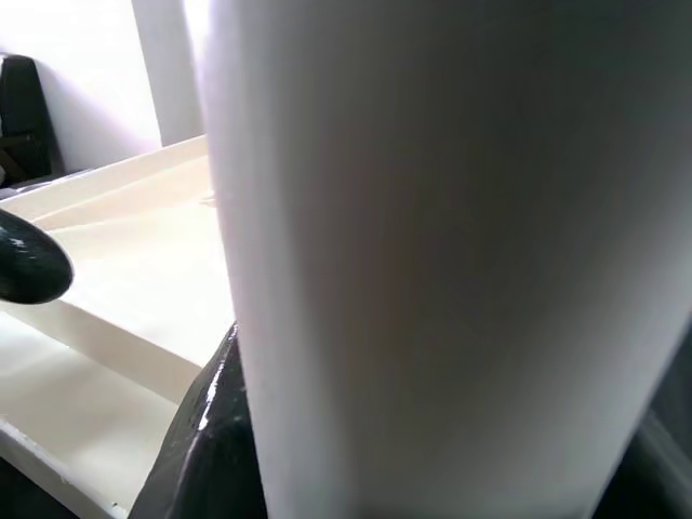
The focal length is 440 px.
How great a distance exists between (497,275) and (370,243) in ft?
0.047

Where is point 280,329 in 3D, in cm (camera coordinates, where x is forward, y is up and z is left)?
(5.4, -0.9, 0.8)

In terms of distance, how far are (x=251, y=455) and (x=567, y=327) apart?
1.82 inches

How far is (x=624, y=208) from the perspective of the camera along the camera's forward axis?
0.045 m

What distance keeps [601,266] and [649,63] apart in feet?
0.066

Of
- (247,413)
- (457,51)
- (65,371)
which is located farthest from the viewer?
(65,371)

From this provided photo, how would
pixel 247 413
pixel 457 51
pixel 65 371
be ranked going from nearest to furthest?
pixel 457 51
pixel 247 413
pixel 65 371

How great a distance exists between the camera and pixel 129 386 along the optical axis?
194 mm

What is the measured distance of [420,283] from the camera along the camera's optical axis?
0.047m

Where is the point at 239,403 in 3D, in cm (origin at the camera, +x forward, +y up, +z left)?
(6.4, -2.2, 1.6)

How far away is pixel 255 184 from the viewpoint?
4.8 cm

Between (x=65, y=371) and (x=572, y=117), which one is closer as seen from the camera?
(x=572, y=117)

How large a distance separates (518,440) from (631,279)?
0.025 meters

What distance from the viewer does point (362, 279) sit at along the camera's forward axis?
4.8 cm

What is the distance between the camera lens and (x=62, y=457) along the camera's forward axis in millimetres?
158

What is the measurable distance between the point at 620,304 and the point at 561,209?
15 millimetres

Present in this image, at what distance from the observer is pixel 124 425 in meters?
0.174

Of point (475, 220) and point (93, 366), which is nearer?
point (475, 220)

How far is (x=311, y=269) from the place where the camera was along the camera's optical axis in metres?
0.049

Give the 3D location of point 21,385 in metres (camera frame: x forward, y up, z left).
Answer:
(0.189, -0.057, 0.141)

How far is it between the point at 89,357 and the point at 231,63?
0.209 metres

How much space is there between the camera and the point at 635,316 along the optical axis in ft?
0.168

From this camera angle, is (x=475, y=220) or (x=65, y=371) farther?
(x=65, y=371)
